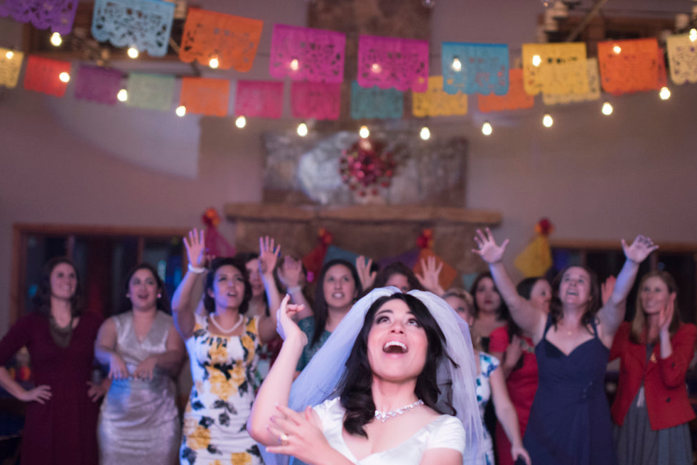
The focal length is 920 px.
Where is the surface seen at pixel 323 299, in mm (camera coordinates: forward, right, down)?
(4205, -113, 308)

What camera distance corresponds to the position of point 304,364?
4420mm

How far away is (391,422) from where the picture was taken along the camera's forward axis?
7.55 ft

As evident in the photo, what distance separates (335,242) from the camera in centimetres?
934

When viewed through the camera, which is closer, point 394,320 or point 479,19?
point 394,320

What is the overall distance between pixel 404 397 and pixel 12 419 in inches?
172

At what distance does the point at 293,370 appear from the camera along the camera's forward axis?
7.43 feet

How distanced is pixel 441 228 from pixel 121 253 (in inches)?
138

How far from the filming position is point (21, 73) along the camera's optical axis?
9.74m

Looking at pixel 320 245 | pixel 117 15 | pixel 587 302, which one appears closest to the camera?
pixel 587 302

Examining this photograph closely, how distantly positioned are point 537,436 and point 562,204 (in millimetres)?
6085

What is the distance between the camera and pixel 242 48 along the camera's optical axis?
6162 millimetres

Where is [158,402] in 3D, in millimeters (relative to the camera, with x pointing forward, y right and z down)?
(4446, -909, 817)

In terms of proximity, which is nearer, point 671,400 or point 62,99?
point 671,400

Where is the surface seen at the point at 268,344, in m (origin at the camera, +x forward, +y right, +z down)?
(4.94, -0.42, 0.60)

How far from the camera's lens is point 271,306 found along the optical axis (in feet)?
13.8

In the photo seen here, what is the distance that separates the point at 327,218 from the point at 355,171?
0.56 meters

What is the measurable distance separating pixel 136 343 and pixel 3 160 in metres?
6.24

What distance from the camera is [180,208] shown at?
9.90 meters

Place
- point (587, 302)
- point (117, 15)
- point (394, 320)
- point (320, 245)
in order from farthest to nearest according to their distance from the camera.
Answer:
point (320, 245) → point (117, 15) → point (587, 302) → point (394, 320)

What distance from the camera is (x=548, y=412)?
3980 mm

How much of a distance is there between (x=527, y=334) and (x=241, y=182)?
584 cm

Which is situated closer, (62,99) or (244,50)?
(244,50)
